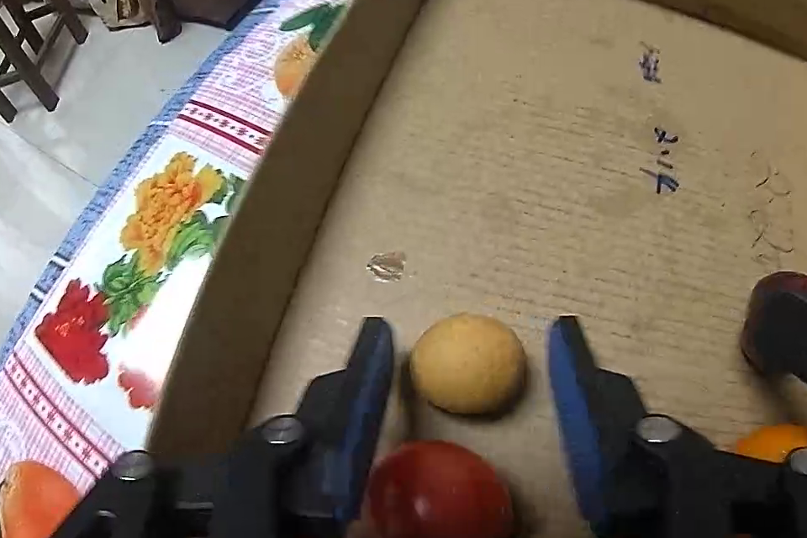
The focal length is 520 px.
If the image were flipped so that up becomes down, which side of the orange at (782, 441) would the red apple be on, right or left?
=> left
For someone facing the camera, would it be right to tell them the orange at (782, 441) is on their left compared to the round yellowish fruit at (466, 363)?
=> yes
